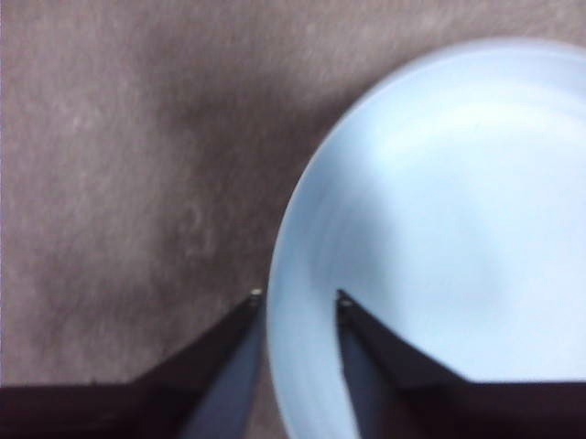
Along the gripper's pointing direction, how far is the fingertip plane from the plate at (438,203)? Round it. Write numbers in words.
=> Six centimetres
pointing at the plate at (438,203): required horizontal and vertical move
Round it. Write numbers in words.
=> Right by six centimetres, up by one centimetre
